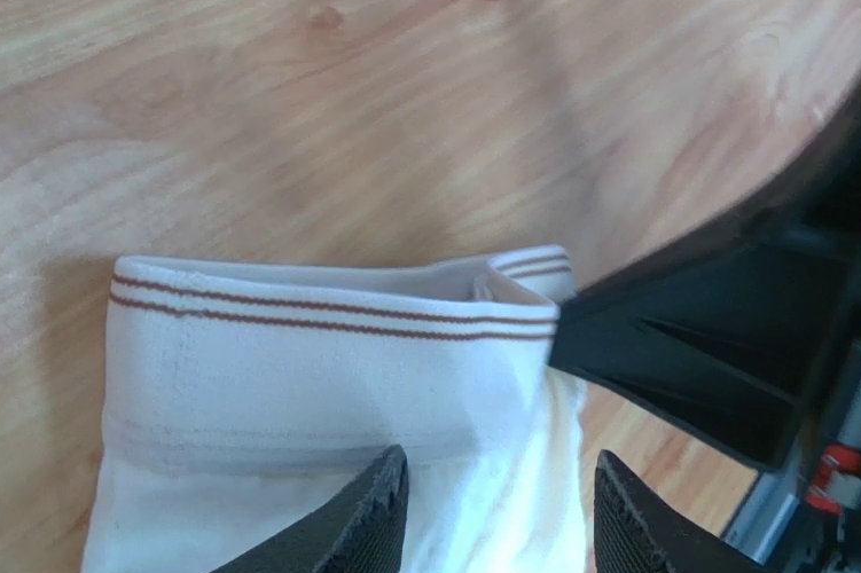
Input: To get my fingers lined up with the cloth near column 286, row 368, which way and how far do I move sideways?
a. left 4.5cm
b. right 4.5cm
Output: a
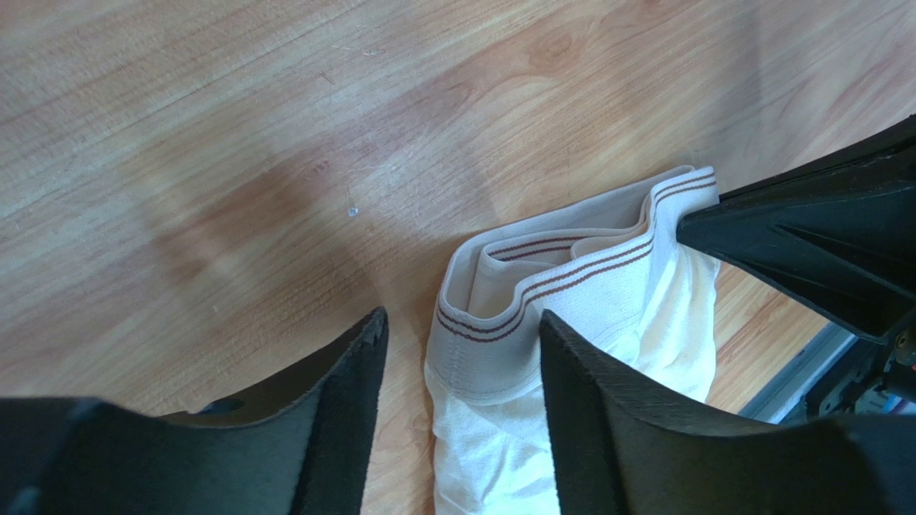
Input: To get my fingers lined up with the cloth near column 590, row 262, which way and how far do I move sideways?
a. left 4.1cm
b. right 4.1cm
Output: b
